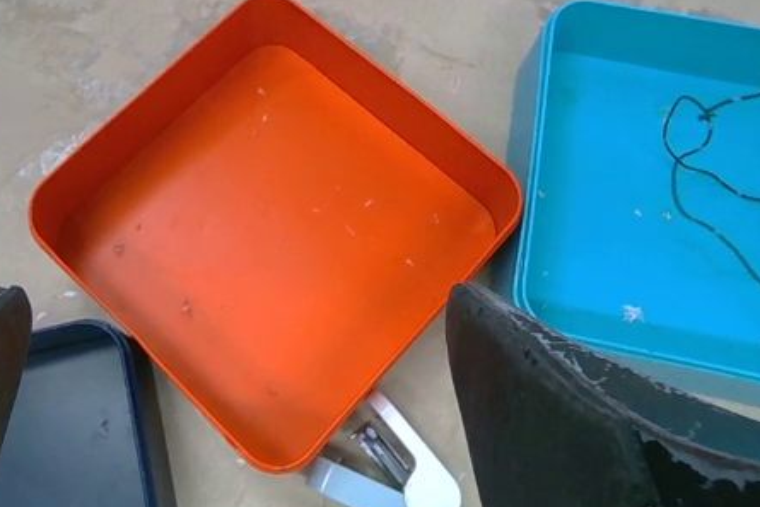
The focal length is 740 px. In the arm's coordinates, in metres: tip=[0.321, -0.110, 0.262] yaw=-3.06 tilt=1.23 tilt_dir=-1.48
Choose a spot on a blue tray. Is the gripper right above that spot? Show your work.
Blue tray: pixel (561, 272)
Spot straight below the gripper: (267, 415)
Offset right in the image ≈ 0.158 m
Offset up in the image ≈ 0.072 m
Image right, in the arm's axes = (cos(yaw), sin(yaw)) = (cos(-3.06), sin(-3.06)) = (-0.997, -0.082)
Image up, in the arm's axes = (-sin(yaw), cos(yaw)) = (0.082, -0.997)
Move = offset right × image right + offset up × image up = 0.158 × (-0.997, -0.082) + 0.072 × (0.082, -0.997) = (-0.152, -0.085) m
Target = tip + move = (0.321, -0.110) + (-0.152, -0.085) = (0.169, -0.195) m
Distance to move = √((-0.152)² + (-0.085)²) = 0.174 m
Lined up (within 0.02 m)? 0.174 ≥ 0.02, so no
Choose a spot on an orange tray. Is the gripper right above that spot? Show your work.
Orange tray: pixel (274, 207)
Spot straight below the gripper: (267, 415)
Offset right in the image ≈ 0.003 m
Offset up in the image ≈ 0.111 m
Image right, in the arm's axes = (cos(yaw), sin(yaw)) = (cos(-3.06), sin(-3.06)) = (-0.997, -0.082)
Image up, in the arm's axes = (-sin(yaw), cos(yaw)) = (0.082, -0.997)
Move = offset right × image right + offset up × image up = 0.003 × (-0.997, -0.082) + 0.111 × (0.082, -0.997) = (0.006, -0.111) m
Target = tip + move = (0.321, -0.110) + (0.006, -0.111) = (0.327, -0.221) m
Distance to move = √(0.006² + (-0.111)²) = 0.111 m
Lined up (within 0.02 m)? 0.111 ≥ 0.02, so no
